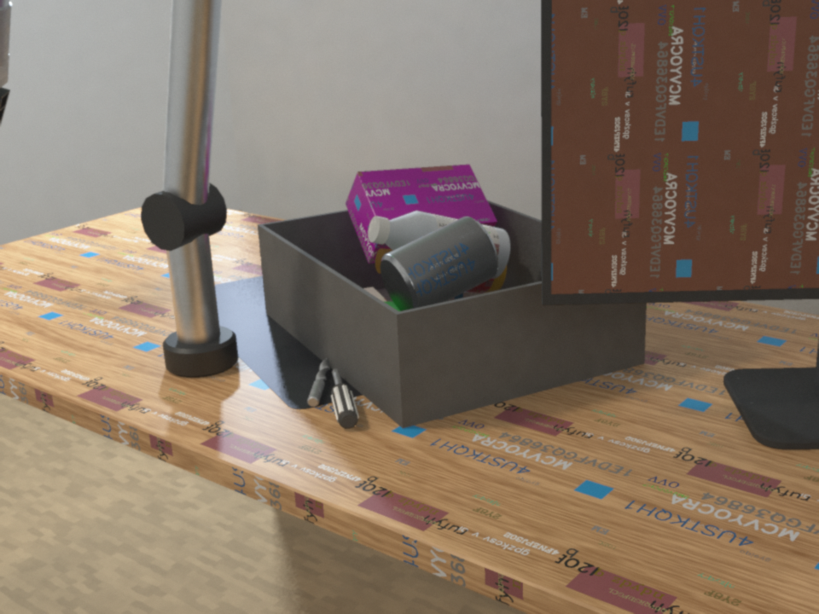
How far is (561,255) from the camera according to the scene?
98.4cm

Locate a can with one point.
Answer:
(439,265)

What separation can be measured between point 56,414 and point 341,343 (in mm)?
329

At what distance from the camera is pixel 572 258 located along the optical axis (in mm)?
985

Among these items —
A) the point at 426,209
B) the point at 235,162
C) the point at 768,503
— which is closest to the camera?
the point at 768,503

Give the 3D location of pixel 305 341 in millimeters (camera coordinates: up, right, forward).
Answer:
(-41, -124, 1244)

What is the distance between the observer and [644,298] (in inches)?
39.17

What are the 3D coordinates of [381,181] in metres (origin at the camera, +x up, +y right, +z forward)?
(0.157, -0.034, 1.297)

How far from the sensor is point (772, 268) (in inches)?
38.47

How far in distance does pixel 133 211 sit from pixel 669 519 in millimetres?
1350

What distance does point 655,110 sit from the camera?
934mm

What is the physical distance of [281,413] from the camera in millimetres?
1076

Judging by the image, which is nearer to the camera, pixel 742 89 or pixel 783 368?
pixel 742 89

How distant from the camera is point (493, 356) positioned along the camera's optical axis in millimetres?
1056

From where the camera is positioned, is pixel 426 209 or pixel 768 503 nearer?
pixel 768 503

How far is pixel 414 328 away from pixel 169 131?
1.112 feet

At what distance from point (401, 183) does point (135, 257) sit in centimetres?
54.8

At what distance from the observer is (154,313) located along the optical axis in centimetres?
138.8
